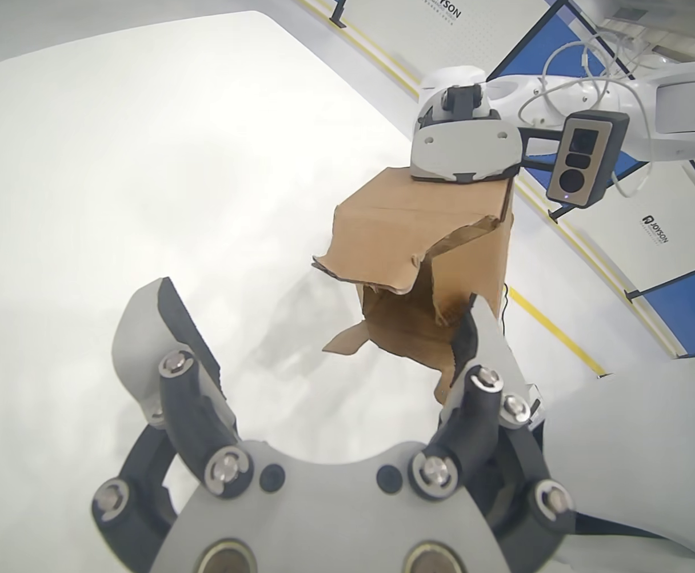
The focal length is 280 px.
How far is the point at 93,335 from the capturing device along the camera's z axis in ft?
0.578

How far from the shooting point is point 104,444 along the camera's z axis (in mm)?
157

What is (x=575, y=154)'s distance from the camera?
0.177 meters

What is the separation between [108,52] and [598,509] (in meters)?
0.752

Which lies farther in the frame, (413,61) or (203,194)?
(413,61)

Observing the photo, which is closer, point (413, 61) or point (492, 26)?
point (492, 26)

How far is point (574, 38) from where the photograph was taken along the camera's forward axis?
6.244ft

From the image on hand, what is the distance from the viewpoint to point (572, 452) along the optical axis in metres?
0.333

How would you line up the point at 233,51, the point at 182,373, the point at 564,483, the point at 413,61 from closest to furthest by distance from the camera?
the point at 182,373, the point at 564,483, the point at 233,51, the point at 413,61

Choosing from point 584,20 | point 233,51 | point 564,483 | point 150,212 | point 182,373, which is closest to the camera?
point 182,373

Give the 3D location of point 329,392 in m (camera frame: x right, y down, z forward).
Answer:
(-0.017, 0.100, 0.259)

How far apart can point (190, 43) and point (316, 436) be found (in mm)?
523

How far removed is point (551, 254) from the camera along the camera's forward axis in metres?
2.378

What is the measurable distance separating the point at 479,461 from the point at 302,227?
0.296 metres

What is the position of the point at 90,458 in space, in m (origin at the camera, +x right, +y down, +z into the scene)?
(-0.159, 0.107, 0.150)

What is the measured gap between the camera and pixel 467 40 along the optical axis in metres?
2.186

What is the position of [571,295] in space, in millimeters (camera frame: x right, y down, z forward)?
(1831, 70, 2233)

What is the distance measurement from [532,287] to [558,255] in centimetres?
79.8

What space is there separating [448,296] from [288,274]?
0.614ft

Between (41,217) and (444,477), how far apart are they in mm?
298

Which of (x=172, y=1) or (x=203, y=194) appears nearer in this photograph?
(x=203, y=194)

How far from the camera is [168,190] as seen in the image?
0.819ft

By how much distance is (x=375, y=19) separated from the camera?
7.463 ft
